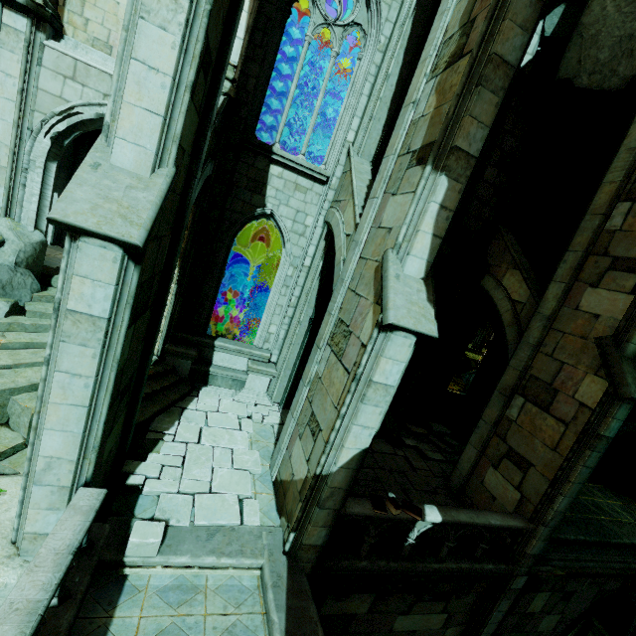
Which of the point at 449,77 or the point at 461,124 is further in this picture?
the point at 449,77

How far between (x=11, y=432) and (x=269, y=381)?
260 inches

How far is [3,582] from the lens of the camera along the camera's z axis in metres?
4.27

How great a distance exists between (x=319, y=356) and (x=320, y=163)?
11219mm

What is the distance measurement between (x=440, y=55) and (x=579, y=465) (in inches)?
352

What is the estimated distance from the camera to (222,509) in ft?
21.0

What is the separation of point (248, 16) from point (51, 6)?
14.2ft

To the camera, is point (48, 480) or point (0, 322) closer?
point (48, 480)

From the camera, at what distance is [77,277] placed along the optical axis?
370 centimetres

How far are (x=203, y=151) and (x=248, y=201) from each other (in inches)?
160

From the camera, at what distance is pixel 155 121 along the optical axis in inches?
149

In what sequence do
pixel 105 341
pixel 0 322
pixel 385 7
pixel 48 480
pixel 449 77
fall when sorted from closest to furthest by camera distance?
pixel 105 341 → pixel 48 480 → pixel 449 77 → pixel 0 322 → pixel 385 7

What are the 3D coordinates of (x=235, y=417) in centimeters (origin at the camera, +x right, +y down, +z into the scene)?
(-246, 296, 943)

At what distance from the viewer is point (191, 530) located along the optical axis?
5.85 metres

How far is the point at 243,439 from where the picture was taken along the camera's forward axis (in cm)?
868

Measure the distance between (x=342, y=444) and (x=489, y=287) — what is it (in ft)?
26.8

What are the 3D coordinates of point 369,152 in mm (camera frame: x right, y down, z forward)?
(1513, -4890, 9398)

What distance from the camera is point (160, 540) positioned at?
16.9 ft

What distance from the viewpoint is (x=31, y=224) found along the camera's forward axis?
8156mm

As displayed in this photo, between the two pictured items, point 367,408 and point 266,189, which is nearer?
point 367,408

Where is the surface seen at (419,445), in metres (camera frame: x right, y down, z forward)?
(3.74, 4.69, 11.68)

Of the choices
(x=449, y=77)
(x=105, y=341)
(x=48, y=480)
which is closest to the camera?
(x=105, y=341)

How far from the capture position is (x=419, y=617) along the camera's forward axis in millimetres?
7711
